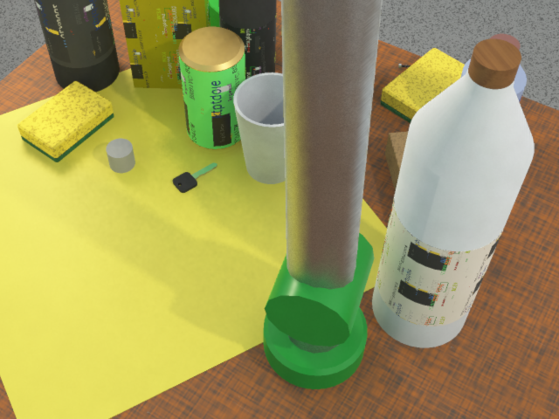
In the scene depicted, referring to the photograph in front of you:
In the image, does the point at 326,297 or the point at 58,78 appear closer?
the point at 326,297

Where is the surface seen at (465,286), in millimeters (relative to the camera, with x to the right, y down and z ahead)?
(151, 63, 650)

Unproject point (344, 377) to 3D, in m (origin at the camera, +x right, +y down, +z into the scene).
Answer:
(0.057, 0.146, 0.693)

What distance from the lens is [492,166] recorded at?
0.536m

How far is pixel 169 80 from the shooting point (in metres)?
0.913

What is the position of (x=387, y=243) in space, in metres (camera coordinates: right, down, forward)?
(0.090, 0.028, 0.664)

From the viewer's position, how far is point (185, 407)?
27.04 inches

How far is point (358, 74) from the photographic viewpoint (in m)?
0.437

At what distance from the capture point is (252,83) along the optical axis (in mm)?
797

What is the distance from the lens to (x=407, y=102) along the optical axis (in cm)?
88.2

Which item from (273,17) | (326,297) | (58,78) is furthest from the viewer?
(58,78)

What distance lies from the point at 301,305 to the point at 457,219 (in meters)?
0.132

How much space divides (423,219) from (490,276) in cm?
21.8

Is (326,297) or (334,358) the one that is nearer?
(326,297)

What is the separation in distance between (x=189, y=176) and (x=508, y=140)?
1.293ft

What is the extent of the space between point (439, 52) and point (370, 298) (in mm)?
336

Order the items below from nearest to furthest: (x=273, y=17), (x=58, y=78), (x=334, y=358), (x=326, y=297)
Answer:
(x=326, y=297) < (x=334, y=358) < (x=273, y=17) < (x=58, y=78)

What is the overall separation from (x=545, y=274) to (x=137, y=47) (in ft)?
1.606

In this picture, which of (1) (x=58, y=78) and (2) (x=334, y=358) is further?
(1) (x=58, y=78)

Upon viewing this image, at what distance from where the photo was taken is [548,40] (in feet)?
6.234

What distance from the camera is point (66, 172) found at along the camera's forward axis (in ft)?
2.768

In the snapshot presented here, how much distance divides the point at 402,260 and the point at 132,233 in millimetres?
291

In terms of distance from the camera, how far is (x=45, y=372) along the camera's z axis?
70.3 cm
